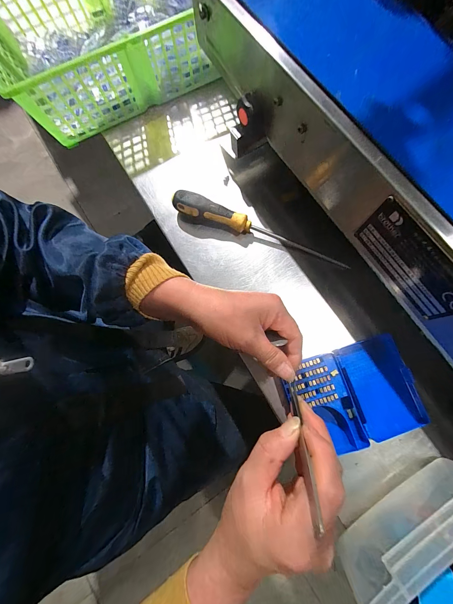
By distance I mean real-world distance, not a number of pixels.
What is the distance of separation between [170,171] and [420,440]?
1.593 feet

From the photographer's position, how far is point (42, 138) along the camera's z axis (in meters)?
1.256

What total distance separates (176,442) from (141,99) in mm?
553

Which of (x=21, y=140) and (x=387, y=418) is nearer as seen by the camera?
(x=387, y=418)

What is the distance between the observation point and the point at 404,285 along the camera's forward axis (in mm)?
234

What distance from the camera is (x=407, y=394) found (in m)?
0.279

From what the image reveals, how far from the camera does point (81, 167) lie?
51.15 inches

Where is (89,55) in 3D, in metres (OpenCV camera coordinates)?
(-0.174, -0.318, 0.318)

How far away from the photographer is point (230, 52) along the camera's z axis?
289mm

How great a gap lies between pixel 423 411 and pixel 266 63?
1.354 ft

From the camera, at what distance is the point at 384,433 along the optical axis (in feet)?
0.880

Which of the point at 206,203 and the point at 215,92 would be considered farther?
the point at 215,92

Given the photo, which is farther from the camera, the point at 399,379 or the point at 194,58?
the point at 194,58

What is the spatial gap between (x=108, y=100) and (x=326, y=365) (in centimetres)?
49.0

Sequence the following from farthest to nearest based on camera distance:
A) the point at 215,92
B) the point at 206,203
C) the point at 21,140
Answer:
1. the point at 21,140
2. the point at 215,92
3. the point at 206,203

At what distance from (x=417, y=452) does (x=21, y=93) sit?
64.1cm

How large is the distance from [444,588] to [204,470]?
0.324 metres

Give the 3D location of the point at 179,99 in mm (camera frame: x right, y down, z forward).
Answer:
(-80, -349, 421)

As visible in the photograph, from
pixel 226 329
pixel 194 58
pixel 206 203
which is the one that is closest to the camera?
pixel 226 329

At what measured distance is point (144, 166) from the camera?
1.281ft

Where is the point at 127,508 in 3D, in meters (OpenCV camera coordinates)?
(-0.126, 0.266, 0.335)

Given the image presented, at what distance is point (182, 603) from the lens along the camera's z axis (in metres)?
0.195

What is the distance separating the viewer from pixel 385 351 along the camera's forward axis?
29.0 centimetres
